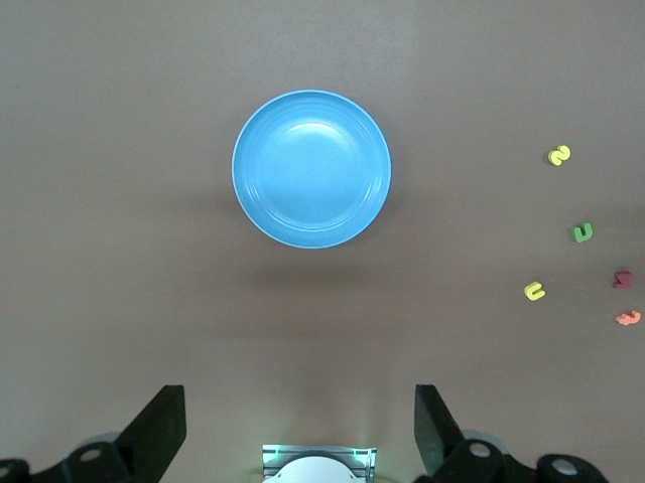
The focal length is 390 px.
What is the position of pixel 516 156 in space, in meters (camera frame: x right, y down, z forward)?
(0.249, -0.117, 0.507)

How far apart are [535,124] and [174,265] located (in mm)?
516

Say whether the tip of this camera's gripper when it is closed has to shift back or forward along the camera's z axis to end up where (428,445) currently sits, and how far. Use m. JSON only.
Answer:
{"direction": "back", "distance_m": 0.035}

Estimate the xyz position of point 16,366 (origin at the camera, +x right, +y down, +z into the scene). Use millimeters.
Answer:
(-478, 187, 599)

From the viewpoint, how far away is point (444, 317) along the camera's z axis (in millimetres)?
583

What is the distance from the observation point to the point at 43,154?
495 millimetres

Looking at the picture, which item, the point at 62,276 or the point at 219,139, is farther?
the point at 62,276

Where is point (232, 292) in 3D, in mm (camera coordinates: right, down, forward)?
(-134, 67, 563)

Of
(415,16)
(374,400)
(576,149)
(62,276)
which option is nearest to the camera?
(415,16)

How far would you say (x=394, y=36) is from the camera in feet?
1.505

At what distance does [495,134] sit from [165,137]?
419 mm

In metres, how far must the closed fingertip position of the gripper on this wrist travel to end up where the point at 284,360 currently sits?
0.457

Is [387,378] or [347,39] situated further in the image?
[387,378]

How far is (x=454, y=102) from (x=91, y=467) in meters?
0.502

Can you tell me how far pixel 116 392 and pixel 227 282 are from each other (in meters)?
0.273

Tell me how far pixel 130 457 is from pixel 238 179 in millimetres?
407

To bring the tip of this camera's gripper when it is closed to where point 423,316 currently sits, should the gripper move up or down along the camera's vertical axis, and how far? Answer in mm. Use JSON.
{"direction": "down", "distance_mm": 43}

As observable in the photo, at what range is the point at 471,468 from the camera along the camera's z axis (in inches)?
3.81

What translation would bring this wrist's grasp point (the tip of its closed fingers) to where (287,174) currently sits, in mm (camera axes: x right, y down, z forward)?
(-38, -154, 339)

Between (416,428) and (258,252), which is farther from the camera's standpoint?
(258,252)

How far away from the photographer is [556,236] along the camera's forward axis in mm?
545

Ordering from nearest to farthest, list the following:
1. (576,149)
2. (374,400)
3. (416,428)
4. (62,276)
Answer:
(416,428) < (576,149) < (62,276) < (374,400)

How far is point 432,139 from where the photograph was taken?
498mm

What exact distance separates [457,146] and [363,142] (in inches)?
4.84

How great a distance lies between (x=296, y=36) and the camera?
45.7cm

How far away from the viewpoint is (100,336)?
23.00 inches

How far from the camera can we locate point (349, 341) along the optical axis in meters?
0.593
